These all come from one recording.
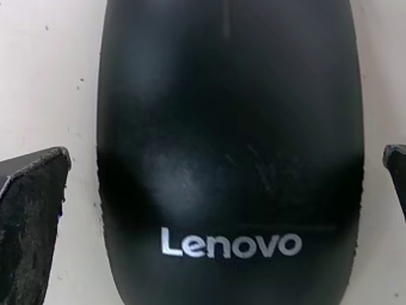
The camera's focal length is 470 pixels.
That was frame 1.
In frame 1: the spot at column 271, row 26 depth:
3.9 inches
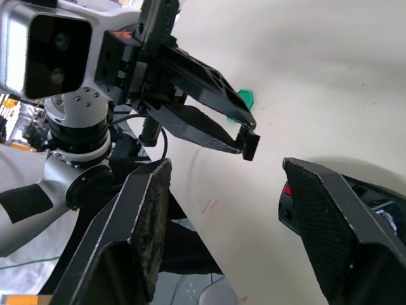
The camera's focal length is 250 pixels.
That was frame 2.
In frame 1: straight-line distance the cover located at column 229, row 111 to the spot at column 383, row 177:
1.7 inches
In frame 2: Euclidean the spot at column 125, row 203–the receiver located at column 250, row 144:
2.8 inches
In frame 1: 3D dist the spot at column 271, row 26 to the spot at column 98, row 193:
2.3 inches
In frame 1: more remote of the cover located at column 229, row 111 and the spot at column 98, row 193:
the spot at column 98, row 193
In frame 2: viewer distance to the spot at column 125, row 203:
2.6 inches
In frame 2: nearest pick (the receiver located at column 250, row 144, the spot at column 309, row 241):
the spot at column 309, row 241
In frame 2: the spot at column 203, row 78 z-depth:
5.1 inches
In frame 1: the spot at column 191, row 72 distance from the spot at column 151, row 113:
0.5 inches
